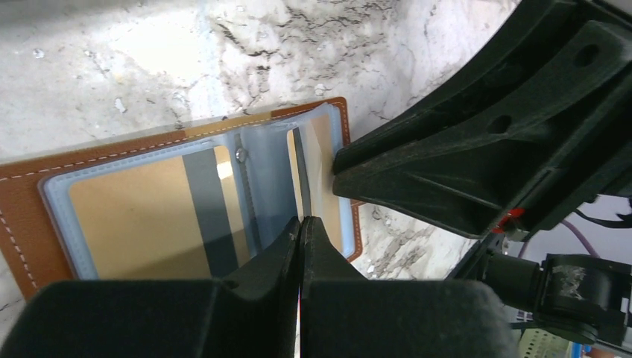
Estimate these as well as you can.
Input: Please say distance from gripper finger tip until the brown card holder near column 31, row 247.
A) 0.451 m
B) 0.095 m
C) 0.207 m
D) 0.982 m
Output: B
